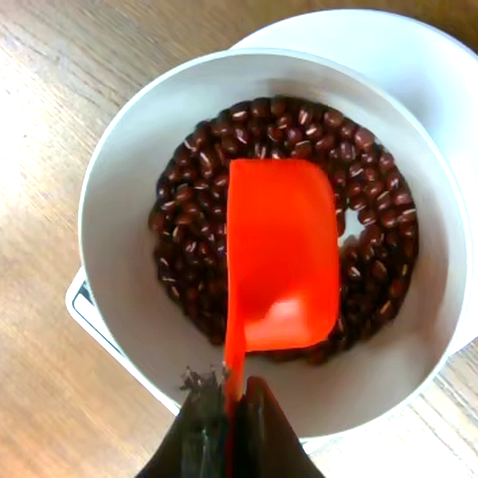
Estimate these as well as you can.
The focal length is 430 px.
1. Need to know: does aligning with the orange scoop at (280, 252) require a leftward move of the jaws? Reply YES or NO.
NO
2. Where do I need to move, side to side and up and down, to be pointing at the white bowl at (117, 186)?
Left by 4.2cm; up by 2.6cm
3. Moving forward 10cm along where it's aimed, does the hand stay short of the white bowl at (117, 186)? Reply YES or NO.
NO
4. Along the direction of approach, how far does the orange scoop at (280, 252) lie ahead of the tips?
About 2.6cm
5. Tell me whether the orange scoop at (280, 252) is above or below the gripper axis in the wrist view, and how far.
Up by 2.2cm
